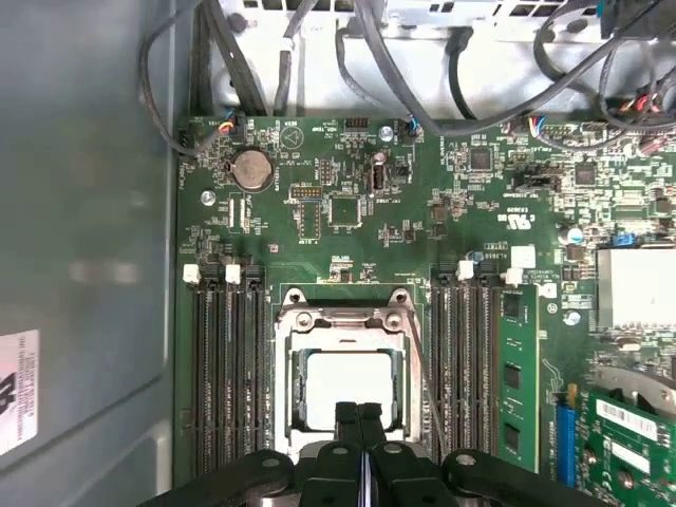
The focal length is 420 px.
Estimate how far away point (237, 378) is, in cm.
21.7
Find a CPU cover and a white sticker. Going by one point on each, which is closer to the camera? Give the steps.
CPU cover: at (343, 326), depth ~ 21.5 cm
White sticker: at (16, 392), depth ~ 11.0 cm
Compare the depths: 11.0 < 21.5
Answer: white sticker
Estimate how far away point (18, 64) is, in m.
0.110
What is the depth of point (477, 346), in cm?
22.0
